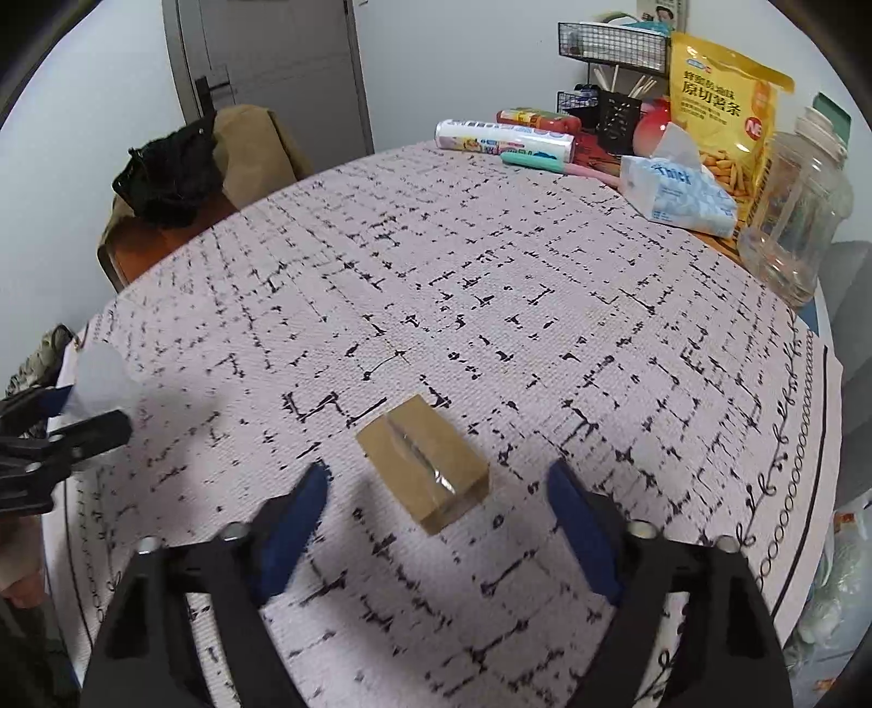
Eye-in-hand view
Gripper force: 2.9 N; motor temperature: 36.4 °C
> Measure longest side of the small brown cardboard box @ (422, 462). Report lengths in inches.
2.0
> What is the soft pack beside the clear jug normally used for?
Holding and dispensing tissues
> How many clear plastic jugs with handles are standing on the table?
There is one clear plastic jug on the table.
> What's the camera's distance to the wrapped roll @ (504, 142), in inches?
14.4
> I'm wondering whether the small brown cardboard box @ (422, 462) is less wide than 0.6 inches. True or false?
false
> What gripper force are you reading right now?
My gripper force reading is 2.9 N.
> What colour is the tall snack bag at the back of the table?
Yellow
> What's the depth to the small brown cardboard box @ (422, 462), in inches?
4.6
